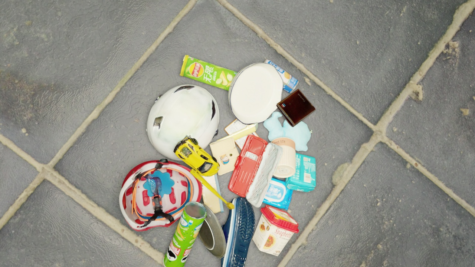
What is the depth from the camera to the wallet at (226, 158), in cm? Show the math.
Edges: (221, 140), (230, 171)
Physical span across the line of sight ≈ 10.8 cm
Apparent span = √((230 − 221)² + (171 − 140)²) = 32 px
Focal length ≈ 340 px
Distance from the camera = focal length × physical span ÷ apparent span = 340 × 10.8 ÷ 32 = 114.8 cm
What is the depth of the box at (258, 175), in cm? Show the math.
Edges: (265, 140), (241, 197)
Physical span across the line of sight ≈ 19.4 cm
Apparent span = √((265 − 241)² + (197 − 140)²) = 62 px
Distance from the camera = focal length × physical span ÷ apparent span = 340 × 19.4 ÷ 62 = 106.4 cm
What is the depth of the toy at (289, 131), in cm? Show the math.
Edges: (263, 122), (309, 139)
Physical span across the line of sight ≈ 16.7 cm
Apparent span = √((309 − 263)² + (139 − 122)²) = 49 px
Distance from the camera = focal length × physical span ÷ apparent span = 340 × 16.7 ÷ 49 = 115.9 cm
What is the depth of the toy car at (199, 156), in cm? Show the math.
Edges: (179, 141), (214, 174)
Physical span across the line of sight ≈ 14.2 cm
Apparent span = √((214 − 179)² + (174 − 141)²) = 48 px
Distance from the camera = focal length × physical span ÷ apparent span = 340 × 14.2 ÷ 48 = 100.6 cm
